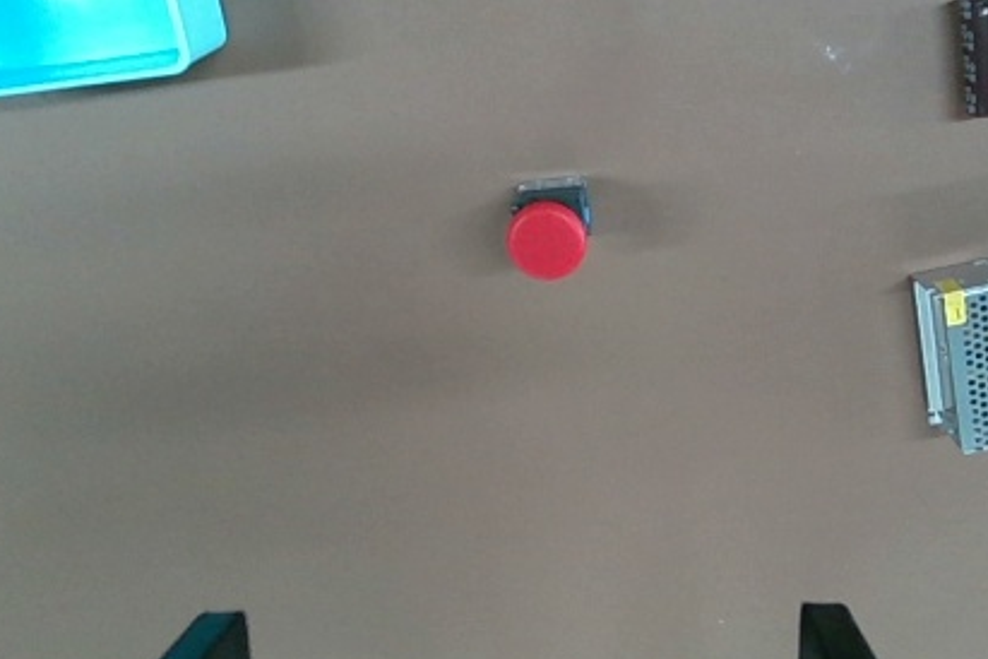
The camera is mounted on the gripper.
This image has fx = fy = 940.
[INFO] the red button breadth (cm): 3.7
